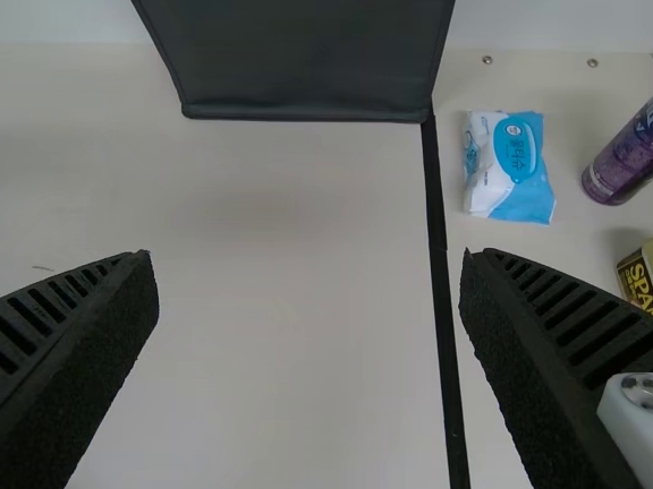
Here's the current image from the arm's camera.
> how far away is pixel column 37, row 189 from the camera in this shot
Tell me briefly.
About 50.1 cm.
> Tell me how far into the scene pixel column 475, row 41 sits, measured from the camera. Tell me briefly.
57.6 cm or so.
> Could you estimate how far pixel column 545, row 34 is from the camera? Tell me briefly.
Roughly 56.3 cm from the viewpoint.
